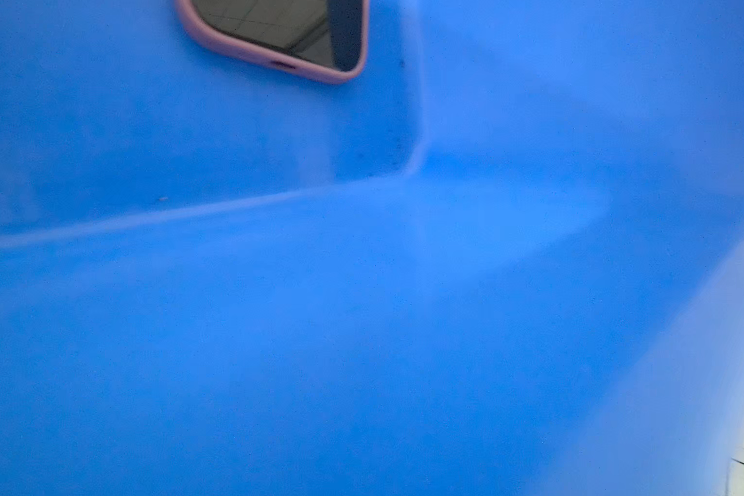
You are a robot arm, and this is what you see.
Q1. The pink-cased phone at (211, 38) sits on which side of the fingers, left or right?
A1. For the pink-cased phone at (211, 38), it's left.

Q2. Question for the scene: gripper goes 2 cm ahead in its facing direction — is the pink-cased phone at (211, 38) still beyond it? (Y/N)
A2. Y

